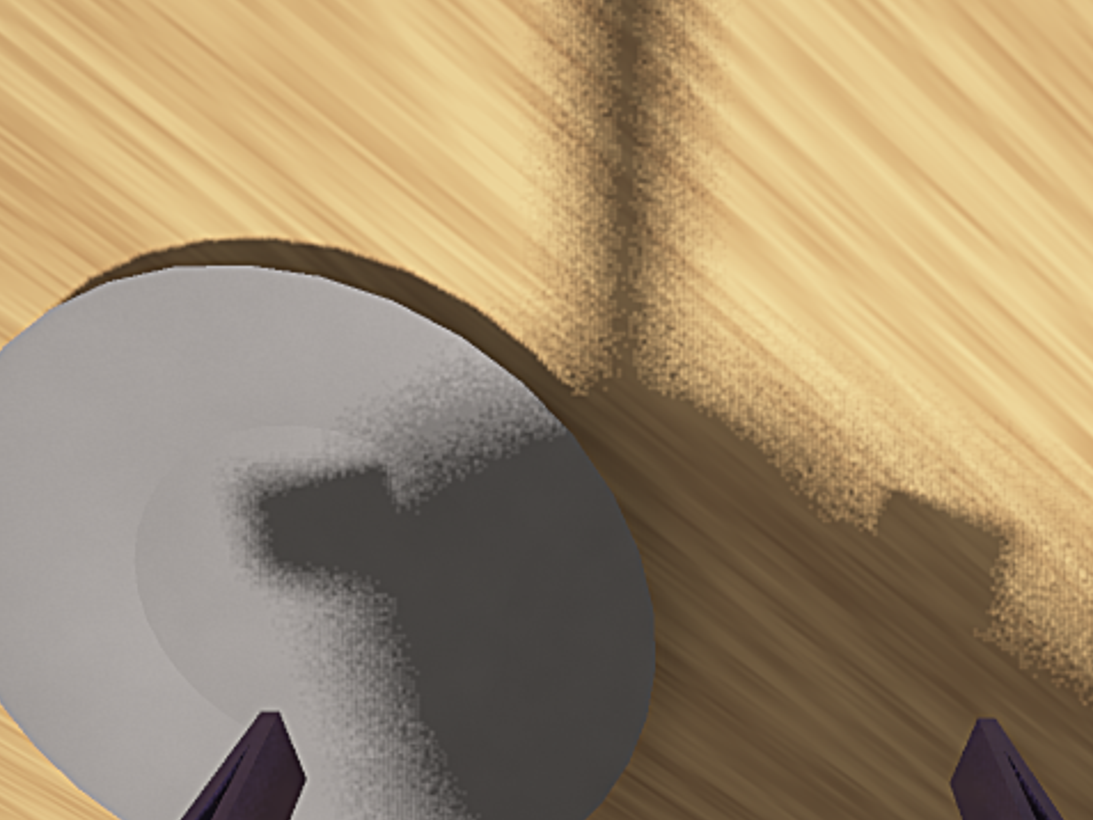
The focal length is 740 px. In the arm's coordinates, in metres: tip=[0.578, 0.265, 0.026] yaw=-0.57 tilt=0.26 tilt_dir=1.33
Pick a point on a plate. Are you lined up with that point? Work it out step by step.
Plate: at (299, 573)
Where the gripper would land: (661, 545)
Gap right in the picture ≈ -0.084 m
Gap up in the picture ≈ -0.010 m
Picture right, in the arm's axes = (cos(yaw), sin(yaw)) = (cos(-0.57), sin(-0.57)) = (0.842, -0.540)
Picture up, in the arm's axes = (-sin(yaw), cos(yaw)) = (0.540, 0.842)
Move = gap right × picture right + gap up × picture up = -0.084 × (0.842, -0.540) + (-0.010) × (0.540, 0.842) = (-0.076, 0.037) m
Goal = tip + move = (0.578, 0.265) + (-0.076, 0.037) = (0.502, 0.302) m
Length of the move = √((-0.076)² + 0.037²) = 0.085 m
Lined up (within 0.02 m)? 0.085 ≥ 0.02, so no
